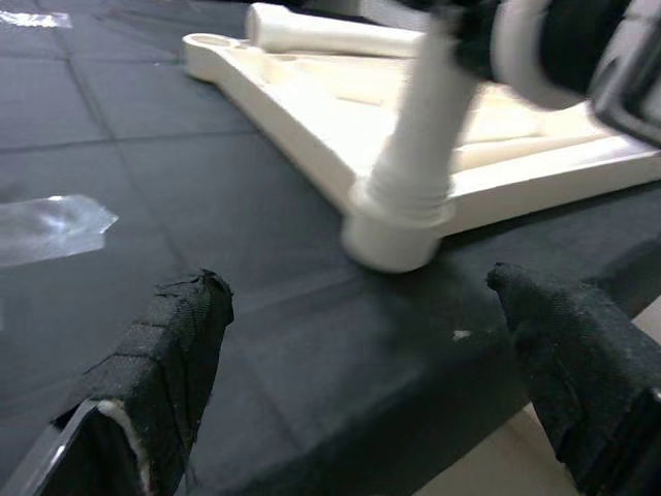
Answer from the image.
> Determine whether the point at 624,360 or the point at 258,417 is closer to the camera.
the point at 624,360
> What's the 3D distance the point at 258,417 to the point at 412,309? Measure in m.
0.090 metres
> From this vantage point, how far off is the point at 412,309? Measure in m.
0.202 metres
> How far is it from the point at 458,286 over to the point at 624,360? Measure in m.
0.160 metres
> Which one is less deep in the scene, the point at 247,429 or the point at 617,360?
the point at 617,360
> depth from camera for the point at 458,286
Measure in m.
0.221 metres
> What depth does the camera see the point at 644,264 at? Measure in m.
0.286 metres
